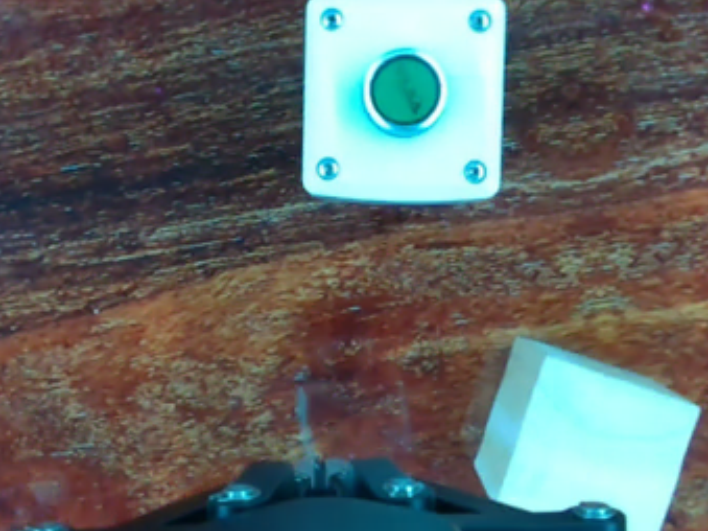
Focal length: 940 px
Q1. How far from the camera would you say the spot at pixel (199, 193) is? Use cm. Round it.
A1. ~41cm

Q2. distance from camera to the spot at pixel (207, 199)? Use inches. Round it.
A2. ~16in

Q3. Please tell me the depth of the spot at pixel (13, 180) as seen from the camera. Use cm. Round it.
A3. ~41cm

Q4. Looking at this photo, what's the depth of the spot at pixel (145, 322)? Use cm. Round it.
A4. ~41cm

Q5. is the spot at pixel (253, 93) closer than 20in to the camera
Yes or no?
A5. yes

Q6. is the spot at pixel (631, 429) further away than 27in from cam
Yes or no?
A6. no

